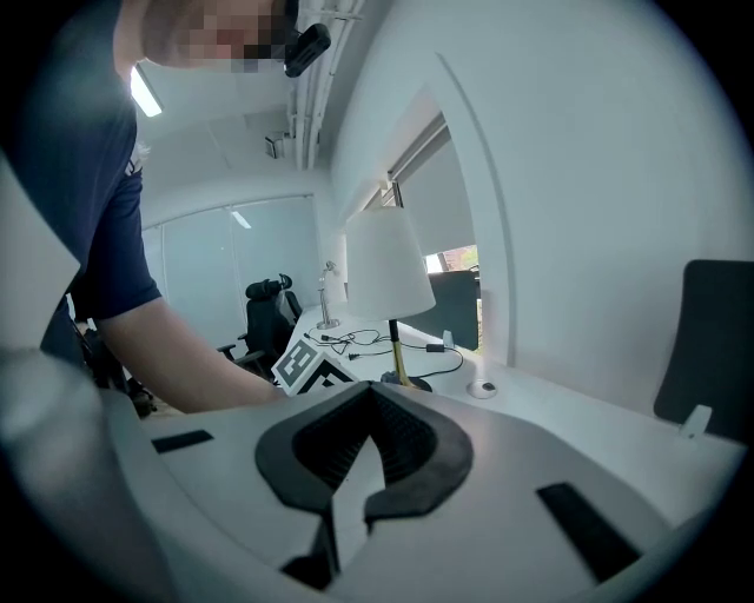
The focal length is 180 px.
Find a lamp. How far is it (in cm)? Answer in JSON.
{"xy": [385, 270], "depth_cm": 25.9}
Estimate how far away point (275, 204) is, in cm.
205.2
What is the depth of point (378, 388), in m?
0.10
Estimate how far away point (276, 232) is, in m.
2.10
